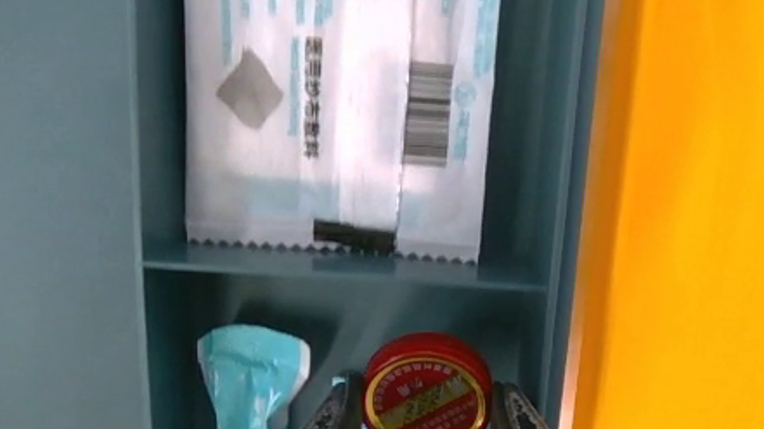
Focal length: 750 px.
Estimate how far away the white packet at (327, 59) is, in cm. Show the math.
Physical span ≈ 4.2 cm
Edges: (187, 59), (407, 59)
Span in the image = 407 - 187 = 220 px
Depth = focal length · physical span / span in the image = 750 · 4.2 / 220 = 14.3 cm
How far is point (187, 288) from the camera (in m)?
0.155
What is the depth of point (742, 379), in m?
0.204
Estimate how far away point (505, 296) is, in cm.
15.8
